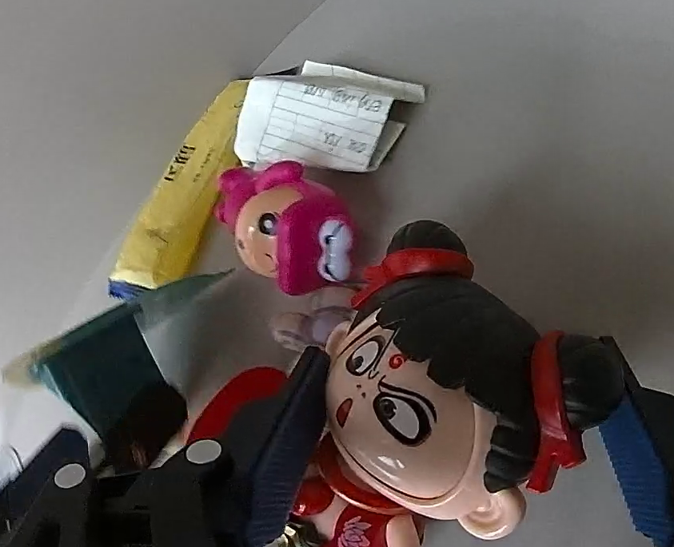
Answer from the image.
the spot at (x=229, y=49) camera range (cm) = 26.8
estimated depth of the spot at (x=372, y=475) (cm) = 9.6
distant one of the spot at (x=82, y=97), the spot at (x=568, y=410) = spot at (x=82, y=97)
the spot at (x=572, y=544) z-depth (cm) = 10.4
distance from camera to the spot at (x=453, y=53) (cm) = 20.2
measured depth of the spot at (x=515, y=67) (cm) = 18.0
